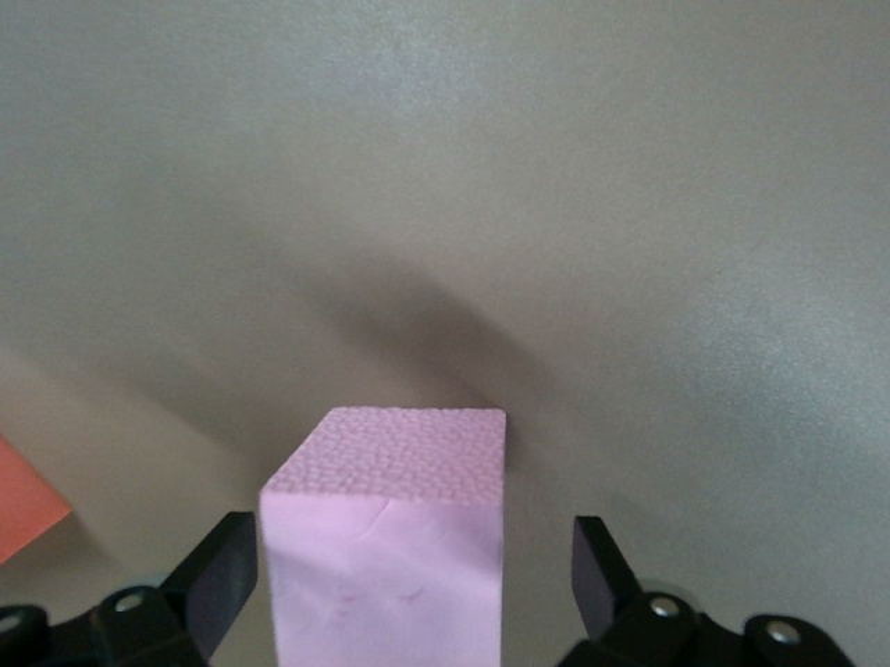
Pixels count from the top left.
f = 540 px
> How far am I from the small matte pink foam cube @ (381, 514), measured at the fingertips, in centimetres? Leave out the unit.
4.2
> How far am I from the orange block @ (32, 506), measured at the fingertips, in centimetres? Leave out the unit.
14.8
